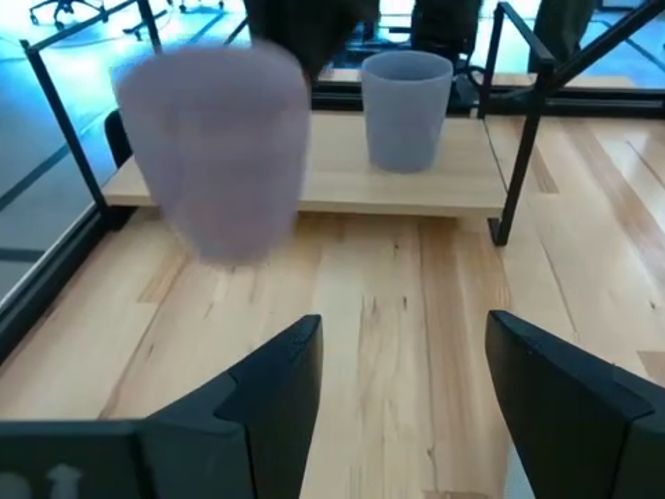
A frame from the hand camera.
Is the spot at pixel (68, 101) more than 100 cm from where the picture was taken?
yes
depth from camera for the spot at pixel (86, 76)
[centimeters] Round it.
Around 306 cm.
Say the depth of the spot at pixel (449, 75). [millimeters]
Depth: 410 mm.
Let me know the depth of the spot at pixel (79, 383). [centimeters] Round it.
About 34 cm from the camera.
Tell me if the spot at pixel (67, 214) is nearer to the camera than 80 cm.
no
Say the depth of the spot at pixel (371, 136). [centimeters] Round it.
It's about 46 cm away.
